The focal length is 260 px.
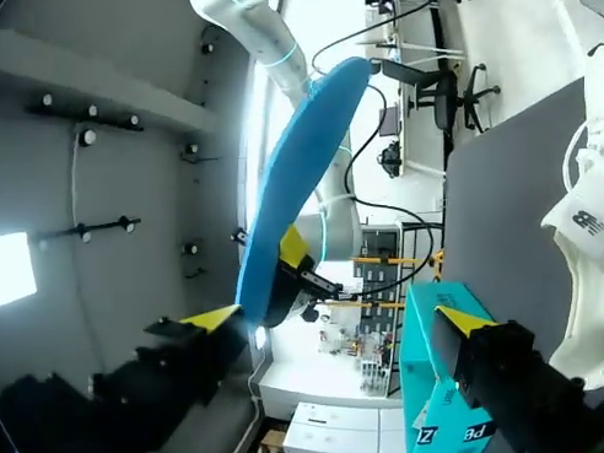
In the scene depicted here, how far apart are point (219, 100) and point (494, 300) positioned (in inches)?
145.44

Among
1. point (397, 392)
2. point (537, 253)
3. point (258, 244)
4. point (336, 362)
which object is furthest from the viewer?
point (336, 362)

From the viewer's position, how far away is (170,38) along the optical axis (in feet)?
7.419

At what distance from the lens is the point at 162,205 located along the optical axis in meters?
2.813

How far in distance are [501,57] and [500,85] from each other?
245mm

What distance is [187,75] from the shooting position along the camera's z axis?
2766 mm

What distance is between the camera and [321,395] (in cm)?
302.8

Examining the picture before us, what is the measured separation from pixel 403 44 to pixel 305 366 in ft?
15.343

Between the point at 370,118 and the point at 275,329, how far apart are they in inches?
130.73

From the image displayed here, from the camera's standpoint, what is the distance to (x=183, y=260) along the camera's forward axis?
3206mm

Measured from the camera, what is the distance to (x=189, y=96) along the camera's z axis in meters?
2.912

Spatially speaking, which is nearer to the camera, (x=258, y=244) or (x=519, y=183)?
(x=258, y=244)

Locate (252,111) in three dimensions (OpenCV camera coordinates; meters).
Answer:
(-0.636, -1.390, 2.899)

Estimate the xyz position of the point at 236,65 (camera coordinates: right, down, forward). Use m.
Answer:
(-0.984, -2.207, 3.025)

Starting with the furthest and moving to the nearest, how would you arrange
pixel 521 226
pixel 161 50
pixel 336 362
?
1. pixel 336 362
2. pixel 161 50
3. pixel 521 226

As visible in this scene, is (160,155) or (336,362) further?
(336,362)

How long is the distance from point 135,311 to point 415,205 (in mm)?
3534

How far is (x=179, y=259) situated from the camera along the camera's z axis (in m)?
3.140

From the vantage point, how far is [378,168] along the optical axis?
2.954m

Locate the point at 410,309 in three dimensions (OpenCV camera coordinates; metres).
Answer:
(0.298, 0.237, 0.653)

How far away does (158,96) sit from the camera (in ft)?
6.924

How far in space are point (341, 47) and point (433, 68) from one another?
121.5cm

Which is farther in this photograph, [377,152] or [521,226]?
[377,152]
